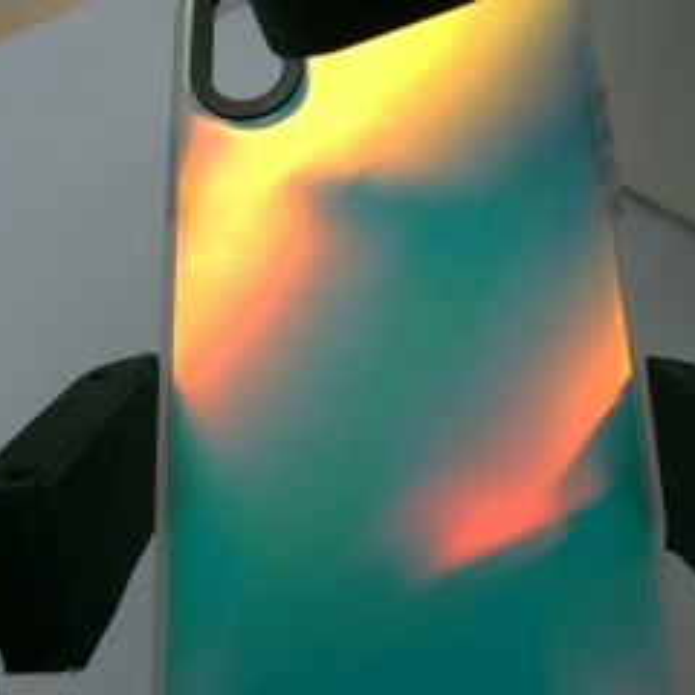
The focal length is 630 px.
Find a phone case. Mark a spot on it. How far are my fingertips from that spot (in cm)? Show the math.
Where the fingertips would meet: at (401, 389), depth ≈ 11.4 cm
Phone case: at (409, 540), depth ≈ 8.0 cm
Ahead = object depth - fingertip depth = 8.0 - 11.4 = -3.4 cm
Right of the fingertips ≈ -0.2 cm
Down from the fingertips ≈ 1.7 cm
Straight-line distance = sqrt(ahead^2 + right^2 + down^2) = sqrt((-3.4)^2 + (-0.2)^2 + 1.7^2) = 3.8 cm
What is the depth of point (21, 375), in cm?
21.4
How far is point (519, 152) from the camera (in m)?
0.087
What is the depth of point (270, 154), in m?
0.087
